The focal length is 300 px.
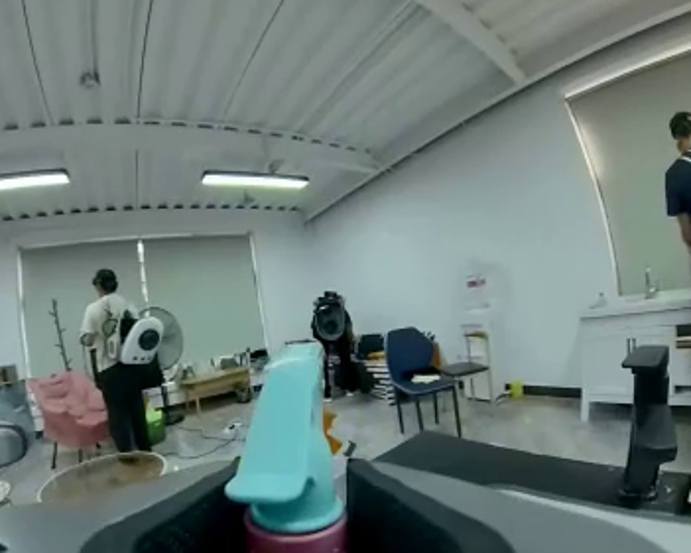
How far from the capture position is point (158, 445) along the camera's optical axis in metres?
2.25

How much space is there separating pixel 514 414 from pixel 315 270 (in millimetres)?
3852

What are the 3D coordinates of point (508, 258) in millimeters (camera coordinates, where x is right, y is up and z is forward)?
(1565, 192, 2757)

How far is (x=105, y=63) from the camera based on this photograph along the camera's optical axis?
1.43 meters

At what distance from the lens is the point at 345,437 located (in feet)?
6.25

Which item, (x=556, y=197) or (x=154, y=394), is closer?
(x=556, y=197)

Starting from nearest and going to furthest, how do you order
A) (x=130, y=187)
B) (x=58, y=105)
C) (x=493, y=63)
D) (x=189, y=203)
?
(x=58, y=105) → (x=493, y=63) → (x=130, y=187) → (x=189, y=203)

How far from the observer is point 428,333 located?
3509 millimetres

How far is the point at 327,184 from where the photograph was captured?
14.627 feet

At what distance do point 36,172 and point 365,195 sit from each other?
151.40 inches

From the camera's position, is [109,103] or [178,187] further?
[178,187]

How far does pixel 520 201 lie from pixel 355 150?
1.96 meters

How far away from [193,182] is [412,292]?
120.94 inches

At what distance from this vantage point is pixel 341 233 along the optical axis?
4677 mm

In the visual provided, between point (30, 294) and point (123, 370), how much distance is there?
269.0 centimetres

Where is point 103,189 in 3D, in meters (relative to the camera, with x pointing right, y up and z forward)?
(-2.874, 1.151, 2.878)

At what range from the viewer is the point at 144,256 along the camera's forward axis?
3.76 meters

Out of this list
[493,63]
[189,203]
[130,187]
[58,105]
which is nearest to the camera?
[58,105]

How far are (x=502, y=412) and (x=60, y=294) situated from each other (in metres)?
5.38

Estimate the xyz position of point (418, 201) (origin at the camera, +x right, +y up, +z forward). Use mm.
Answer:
(875, 897, 3570)

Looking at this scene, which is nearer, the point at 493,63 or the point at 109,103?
the point at 109,103

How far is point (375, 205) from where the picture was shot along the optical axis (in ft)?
13.53

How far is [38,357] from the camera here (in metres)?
2.63
